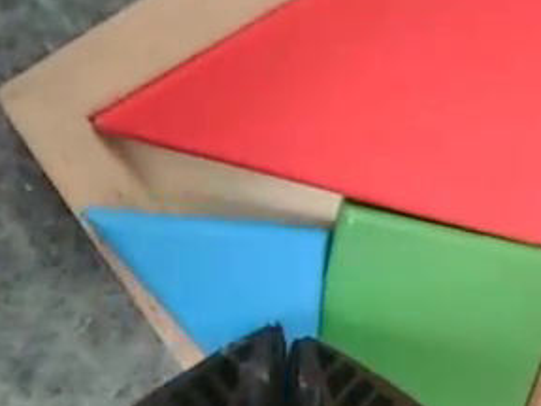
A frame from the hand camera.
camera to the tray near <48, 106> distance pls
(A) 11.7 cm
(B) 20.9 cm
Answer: (A) 11.7 cm
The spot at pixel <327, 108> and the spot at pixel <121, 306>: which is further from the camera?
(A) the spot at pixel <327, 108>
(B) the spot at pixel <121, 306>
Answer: (B) the spot at pixel <121, 306>
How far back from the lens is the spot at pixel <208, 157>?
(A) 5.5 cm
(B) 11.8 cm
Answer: (B) 11.8 cm
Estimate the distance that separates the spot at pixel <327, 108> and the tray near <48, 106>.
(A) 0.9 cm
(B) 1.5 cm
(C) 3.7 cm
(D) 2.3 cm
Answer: (C) 3.7 cm
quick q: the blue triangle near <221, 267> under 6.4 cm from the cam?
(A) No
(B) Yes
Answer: (A) No
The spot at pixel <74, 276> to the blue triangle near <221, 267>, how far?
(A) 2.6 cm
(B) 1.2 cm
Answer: (A) 2.6 cm
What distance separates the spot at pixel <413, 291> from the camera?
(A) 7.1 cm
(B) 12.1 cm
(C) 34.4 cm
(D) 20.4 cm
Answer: (B) 12.1 cm
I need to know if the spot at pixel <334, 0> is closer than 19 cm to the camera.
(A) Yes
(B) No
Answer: (A) Yes
